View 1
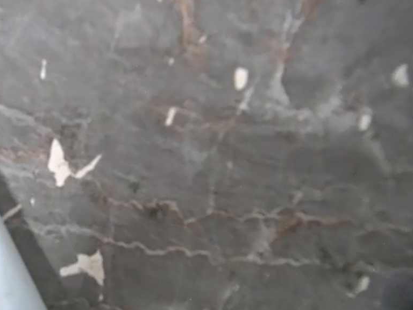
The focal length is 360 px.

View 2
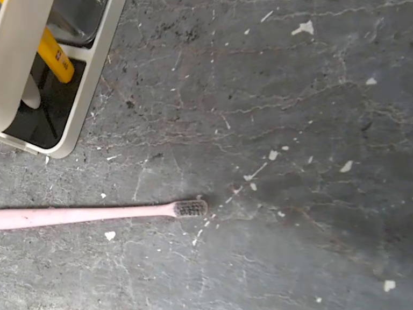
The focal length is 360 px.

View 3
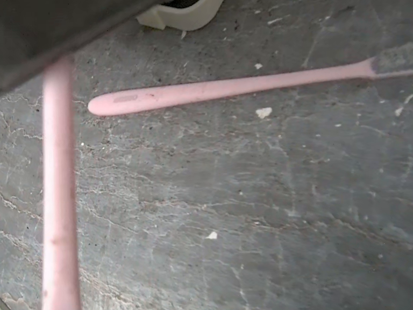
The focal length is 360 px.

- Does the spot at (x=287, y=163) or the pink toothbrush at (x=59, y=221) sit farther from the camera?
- The spot at (x=287, y=163).
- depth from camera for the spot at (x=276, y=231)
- 216 mm.
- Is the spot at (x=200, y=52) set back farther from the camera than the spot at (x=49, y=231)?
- Yep.
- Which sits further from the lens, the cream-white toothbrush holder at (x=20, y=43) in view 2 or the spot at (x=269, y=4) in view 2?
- The spot at (x=269, y=4) in view 2.
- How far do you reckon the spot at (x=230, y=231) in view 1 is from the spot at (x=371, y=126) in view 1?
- 34 mm.
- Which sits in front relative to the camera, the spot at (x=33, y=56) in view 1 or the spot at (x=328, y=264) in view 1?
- The spot at (x=33, y=56) in view 1.
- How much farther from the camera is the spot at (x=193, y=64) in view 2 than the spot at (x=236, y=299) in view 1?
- 172 mm.
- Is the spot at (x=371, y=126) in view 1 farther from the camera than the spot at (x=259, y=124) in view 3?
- Nope.
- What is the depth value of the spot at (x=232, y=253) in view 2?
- 241 mm.
